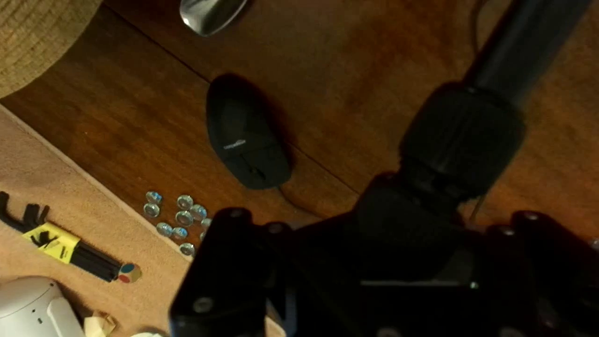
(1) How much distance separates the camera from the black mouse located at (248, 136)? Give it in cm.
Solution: The black mouse located at (248, 136) sits about 27.7 centimeters away.
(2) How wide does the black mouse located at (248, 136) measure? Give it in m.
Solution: Just about 0.057 meters.
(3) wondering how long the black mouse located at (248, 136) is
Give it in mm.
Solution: It measures roughly 107 millimeters.
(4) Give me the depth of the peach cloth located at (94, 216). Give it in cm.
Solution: It's 42.2 centimeters away.
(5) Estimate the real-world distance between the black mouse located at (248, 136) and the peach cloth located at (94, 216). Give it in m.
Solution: Estimated: 0.270 meters.
